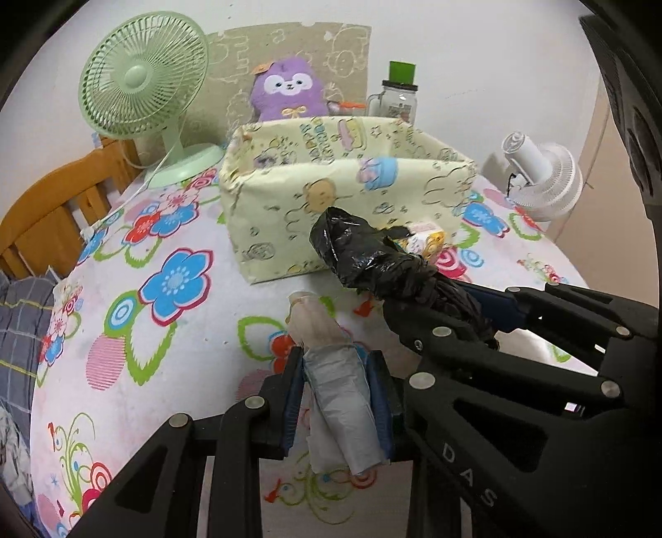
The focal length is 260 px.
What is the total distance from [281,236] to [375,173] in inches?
2.95

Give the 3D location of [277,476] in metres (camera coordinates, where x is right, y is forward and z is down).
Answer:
(-0.033, 0.116, 0.108)

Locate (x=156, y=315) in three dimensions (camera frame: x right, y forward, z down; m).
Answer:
(-0.156, 0.184, 0.023)

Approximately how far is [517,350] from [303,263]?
0.634 ft

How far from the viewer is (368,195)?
0.523 ft

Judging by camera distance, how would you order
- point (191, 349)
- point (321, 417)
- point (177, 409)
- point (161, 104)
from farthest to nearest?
point (161, 104), point (191, 349), point (177, 409), point (321, 417)

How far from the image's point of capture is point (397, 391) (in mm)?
85

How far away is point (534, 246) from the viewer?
0.262 metres

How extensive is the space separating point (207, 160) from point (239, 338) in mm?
379

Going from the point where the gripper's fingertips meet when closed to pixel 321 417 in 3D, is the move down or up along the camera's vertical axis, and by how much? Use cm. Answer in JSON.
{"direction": "down", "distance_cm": 2.1}

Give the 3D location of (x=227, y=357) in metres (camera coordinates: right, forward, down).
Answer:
(-0.075, 0.165, 0.048)

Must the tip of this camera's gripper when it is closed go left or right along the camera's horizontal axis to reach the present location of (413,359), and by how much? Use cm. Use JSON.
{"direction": "right", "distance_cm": 5.5}

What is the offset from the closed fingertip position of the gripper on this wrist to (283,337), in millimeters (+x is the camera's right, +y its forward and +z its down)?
(-36, 47, 0)

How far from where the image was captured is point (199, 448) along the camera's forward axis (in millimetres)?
63

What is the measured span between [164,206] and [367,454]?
394 millimetres

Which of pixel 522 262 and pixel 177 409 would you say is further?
pixel 522 262

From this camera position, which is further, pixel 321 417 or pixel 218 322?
pixel 218 322

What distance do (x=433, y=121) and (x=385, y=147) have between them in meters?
0.434

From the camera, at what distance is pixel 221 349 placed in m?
0.169

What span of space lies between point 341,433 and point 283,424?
31 mm

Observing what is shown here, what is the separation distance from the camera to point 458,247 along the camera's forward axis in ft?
0.806

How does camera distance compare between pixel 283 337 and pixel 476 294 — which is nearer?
pixel 476 294

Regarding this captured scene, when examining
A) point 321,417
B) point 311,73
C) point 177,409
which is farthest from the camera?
point 311,73

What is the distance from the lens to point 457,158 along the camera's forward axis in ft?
0.594

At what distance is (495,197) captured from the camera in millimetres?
340

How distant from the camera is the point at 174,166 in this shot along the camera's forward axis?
358mm

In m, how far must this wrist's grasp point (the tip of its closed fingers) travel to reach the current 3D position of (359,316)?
0.064
